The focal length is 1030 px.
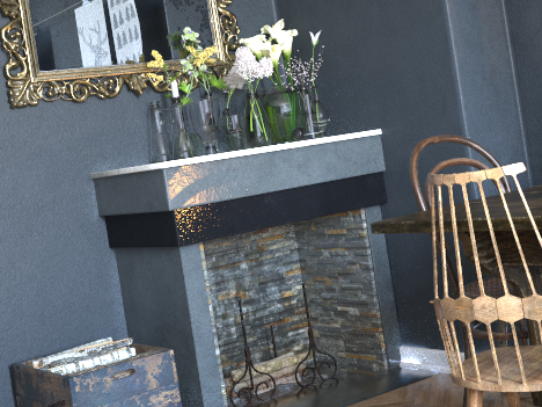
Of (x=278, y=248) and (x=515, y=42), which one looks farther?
(x=278, y=248)

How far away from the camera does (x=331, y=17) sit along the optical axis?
14.0ft

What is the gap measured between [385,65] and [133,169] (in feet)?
3.52

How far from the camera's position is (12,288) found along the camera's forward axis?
393 cm

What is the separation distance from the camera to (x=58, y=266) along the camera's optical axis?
4034 mm

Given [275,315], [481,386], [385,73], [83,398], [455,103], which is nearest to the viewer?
[481,386]

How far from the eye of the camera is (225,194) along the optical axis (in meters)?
3.74

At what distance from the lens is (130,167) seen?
3.80m

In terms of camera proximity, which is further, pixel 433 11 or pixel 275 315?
pixel 275 315

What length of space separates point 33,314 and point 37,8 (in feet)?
3.82

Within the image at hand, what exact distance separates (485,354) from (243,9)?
2.42 meters

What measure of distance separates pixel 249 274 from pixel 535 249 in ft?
6.58

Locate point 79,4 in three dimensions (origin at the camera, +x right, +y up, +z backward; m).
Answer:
(-0.76, 0.79, -4.09)

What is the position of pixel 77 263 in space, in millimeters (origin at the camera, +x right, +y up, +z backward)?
(-748, -230, -4073)

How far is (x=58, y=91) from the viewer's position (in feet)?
13.2

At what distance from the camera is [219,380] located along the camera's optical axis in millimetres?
3757

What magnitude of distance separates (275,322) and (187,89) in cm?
107

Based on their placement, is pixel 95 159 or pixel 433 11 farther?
pixel 95 159

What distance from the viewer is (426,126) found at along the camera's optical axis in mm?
3897

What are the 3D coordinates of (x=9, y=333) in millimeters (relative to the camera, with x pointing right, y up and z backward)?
(-961, -476, -3922)

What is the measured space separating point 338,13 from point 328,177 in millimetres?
738

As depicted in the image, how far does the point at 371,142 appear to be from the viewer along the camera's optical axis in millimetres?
4114

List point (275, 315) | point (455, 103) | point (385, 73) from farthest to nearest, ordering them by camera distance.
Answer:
point (275, 315) > point (385, 73) > point (455, 103)
